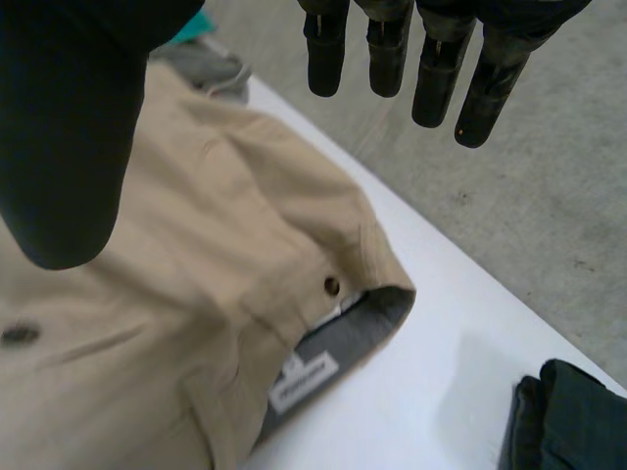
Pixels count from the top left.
What's the camera depth reading for the surface at (416, 341)?
(A) 256.2 centimetres
(B) 40.2 centimetres
(C) 74.5 centimetres
(D) 138.2 centimetres
(B)
What's the camera depth reading for the surface at (397, 419)?
(A) 63.0 centimetres
(B) 30.9 centimetres
(C) 128.2 centimetres
(D) 15.2 centimetres
(B)
What's the camera depth reading for the surface at (603, 302)?
(A) 278.5 centimetres
(B) 59.3 centimetres
(C) 128.5 centimetres
(D) 603.6 centimetres
(B)
What's the camera depth reading for the surface at (443, 164)?
(A) 68.0 centimetres
(B) 34.7 centimetres
(A)
What's the camera depth reading for the surface at (596, 163)?
(A) 96.5 centimetres
(B) 56.2 centimetres
(C) 32.7 centimetres
(D) 166.0 centimetres
(B)
What's the camera depth reading for the surface at (375, 155)?
(A) 74.3 centimetres
(B) 37.6 centimetres
(C) 9.6 centimetres
(D) 19.0 centimetres
(A)
